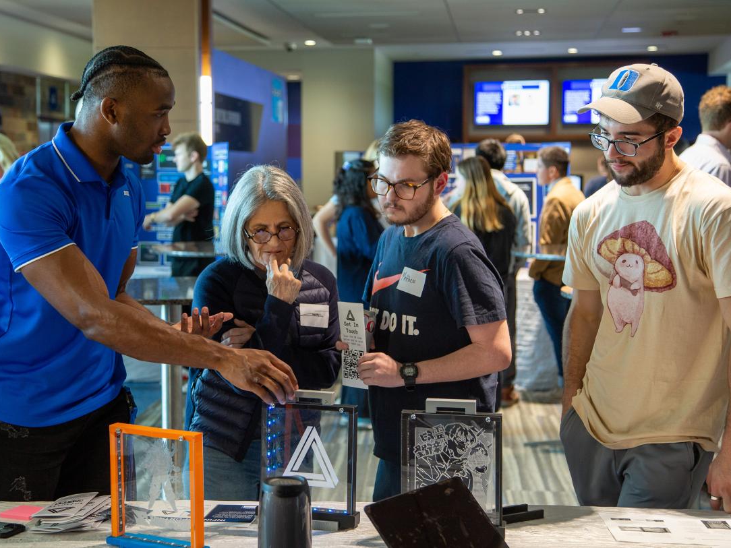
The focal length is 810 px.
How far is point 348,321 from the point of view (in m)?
1.75

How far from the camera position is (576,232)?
6.81 ft

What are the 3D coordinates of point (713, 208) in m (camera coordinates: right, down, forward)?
(0.74, -0.14, 1.73)

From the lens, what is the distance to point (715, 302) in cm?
179

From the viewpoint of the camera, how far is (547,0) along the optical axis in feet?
27.0

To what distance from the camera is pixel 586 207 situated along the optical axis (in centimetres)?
206

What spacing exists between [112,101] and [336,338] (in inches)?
30.8

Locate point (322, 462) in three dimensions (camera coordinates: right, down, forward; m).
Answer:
(-0.08, 0.36, 1.52)

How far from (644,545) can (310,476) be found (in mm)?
622

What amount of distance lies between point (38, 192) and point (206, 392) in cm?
63

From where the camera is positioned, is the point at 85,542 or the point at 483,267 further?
the point at 483,267

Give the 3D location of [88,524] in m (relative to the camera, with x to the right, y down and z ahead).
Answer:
(-0.53, 0.48, 1.55)

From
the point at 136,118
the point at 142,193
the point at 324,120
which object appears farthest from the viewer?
the point at 324,120

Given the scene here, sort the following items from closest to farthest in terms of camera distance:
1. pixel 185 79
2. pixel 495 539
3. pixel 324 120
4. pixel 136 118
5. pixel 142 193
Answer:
pixel 495 539, pixel 136 118, pixel 142 193, pixel 185 79, pixel 324 120

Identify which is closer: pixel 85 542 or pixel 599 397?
pixel 85 542

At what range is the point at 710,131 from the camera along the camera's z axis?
160 inches

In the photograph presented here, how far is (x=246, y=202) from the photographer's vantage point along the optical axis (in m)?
1.97

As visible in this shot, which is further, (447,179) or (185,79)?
(185,79)

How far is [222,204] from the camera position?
7205mm

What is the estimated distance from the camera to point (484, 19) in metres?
9.47

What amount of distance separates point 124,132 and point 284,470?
80 cm

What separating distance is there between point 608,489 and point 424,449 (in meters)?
0.69

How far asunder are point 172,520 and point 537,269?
149 inches
